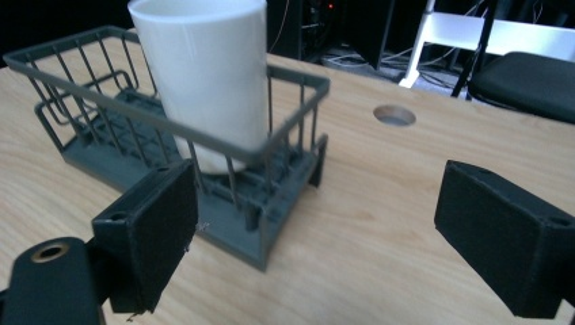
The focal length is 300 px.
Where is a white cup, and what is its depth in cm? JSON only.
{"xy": [202, 35], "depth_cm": 13.9}
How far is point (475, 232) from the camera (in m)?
0.077
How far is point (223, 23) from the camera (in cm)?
13.9
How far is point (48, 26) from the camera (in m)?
0.947
